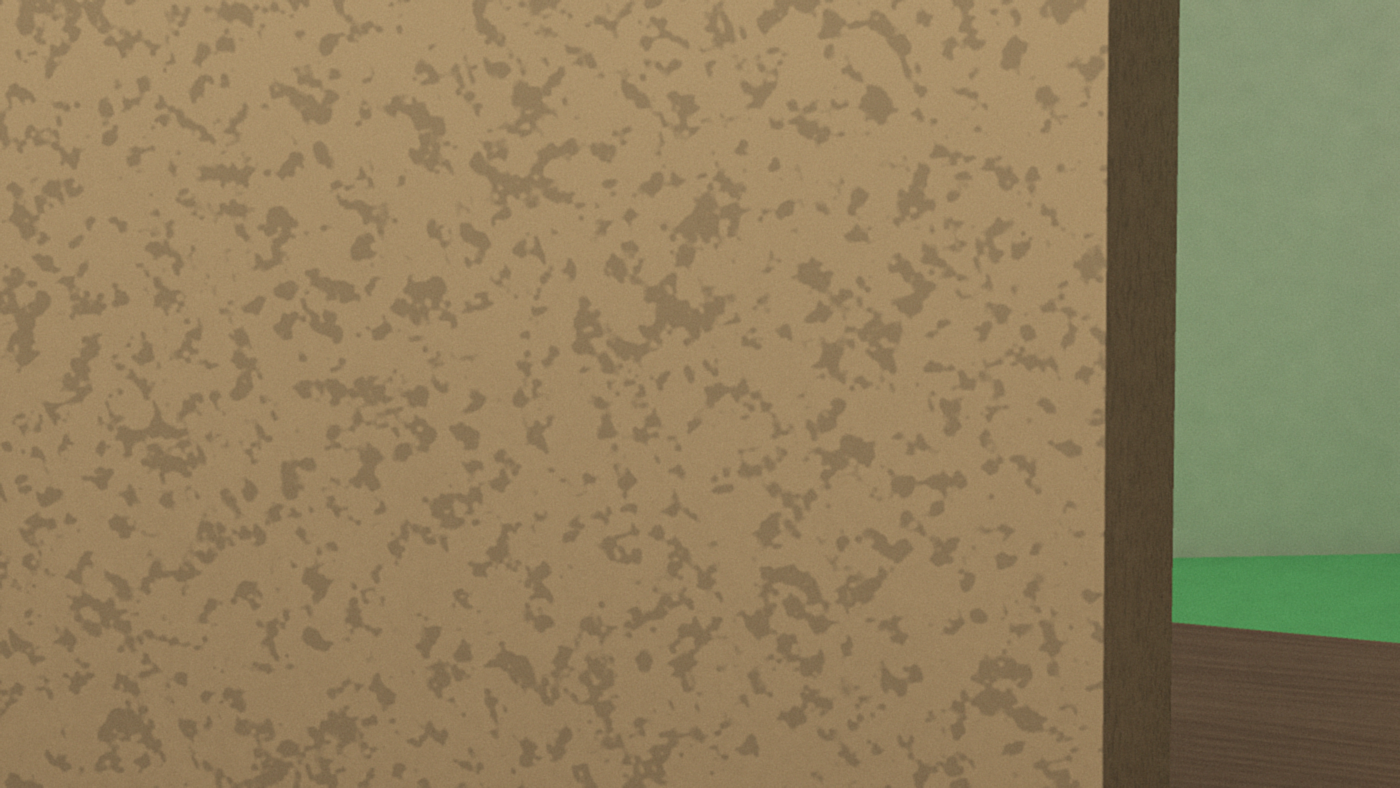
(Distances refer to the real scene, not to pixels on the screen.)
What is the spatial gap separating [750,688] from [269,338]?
0.071 meters

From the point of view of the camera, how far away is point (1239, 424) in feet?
12.923

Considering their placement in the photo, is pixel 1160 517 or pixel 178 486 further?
pixel 1160 517

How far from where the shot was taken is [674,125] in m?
0.312

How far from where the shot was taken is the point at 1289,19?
12.555ft

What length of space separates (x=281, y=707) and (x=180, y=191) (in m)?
0.064

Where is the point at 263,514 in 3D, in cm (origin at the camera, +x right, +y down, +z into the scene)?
(-5.3, 1.5, 33.1)

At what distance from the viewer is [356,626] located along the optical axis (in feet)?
1.089

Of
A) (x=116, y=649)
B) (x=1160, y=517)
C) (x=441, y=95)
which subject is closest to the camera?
(x=441, y=95)

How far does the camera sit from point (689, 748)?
1.071 feet

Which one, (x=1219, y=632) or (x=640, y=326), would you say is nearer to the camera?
(x=640, y=326)

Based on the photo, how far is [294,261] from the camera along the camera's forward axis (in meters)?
0.324

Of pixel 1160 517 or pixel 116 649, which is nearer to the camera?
pixel 116 649

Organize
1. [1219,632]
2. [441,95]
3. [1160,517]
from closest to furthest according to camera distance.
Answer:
[441,95] < [1160,517] < [1219,632]

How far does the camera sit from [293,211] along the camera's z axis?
0.323 m

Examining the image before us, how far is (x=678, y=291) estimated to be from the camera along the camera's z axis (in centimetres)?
31.6

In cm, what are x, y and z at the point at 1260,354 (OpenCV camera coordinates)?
(80.3, -5.7, 391.9)

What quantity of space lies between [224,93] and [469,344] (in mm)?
41

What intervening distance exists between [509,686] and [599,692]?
11 millimetres

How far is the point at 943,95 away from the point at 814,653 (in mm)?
67

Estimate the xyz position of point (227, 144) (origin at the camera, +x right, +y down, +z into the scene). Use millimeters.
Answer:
(-56, -29, 323)

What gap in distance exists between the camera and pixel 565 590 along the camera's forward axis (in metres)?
0.326

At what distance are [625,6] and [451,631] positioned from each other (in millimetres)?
78
